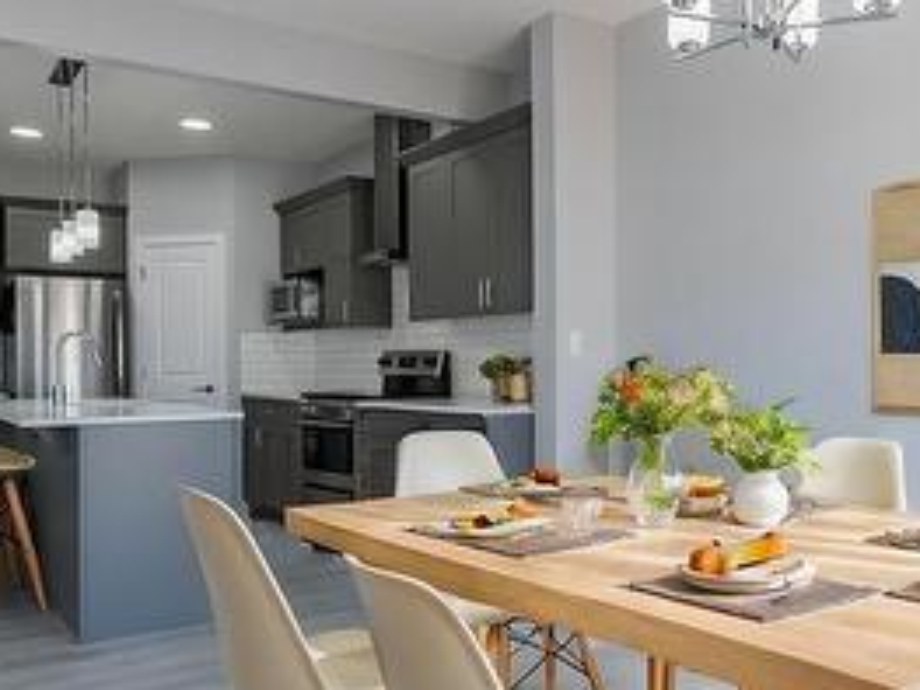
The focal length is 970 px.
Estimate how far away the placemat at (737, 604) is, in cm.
142.2
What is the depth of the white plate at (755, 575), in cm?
147.2
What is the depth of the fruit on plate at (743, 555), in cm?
152.8
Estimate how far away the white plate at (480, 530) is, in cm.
197.6
